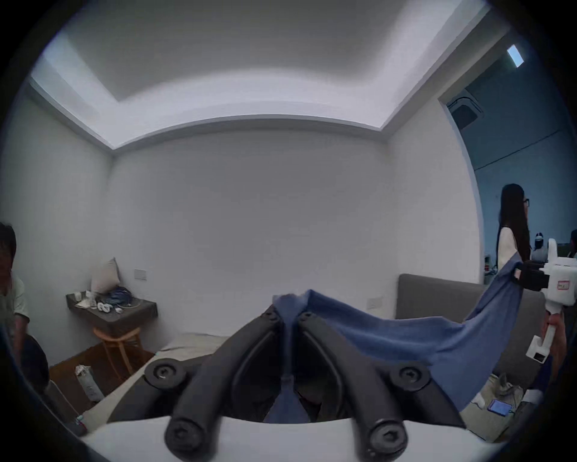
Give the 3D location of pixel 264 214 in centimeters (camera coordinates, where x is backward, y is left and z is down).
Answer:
(-135.5, 19.4, -14.0)

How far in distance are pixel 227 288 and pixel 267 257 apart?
0.418 metres

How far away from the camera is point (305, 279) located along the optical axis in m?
1.327

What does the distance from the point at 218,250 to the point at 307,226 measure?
2.440 feet

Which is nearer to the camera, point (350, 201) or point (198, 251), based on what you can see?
point (198, 251)

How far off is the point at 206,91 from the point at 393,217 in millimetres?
2080

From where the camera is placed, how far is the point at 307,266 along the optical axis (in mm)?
1339

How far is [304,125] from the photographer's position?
139.4 cm

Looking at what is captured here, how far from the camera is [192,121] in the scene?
126.1cm

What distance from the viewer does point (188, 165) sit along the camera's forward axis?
4.412 feet

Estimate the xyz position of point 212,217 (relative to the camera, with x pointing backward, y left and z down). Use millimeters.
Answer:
(-1321, 626, -114)

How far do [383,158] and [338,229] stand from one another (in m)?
0.923

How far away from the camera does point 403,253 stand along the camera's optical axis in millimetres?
1358

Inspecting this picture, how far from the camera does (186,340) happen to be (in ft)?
3.396

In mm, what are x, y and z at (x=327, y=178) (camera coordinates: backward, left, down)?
(-1422, -334, -461)

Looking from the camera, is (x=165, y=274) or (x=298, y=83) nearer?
(x=298, y=83)

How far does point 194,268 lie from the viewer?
4.161 ft

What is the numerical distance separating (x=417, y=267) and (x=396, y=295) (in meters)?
0.360

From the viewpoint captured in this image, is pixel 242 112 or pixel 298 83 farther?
pixel 242 112

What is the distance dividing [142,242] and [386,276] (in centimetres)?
232.4

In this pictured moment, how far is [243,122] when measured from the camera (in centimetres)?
133.5
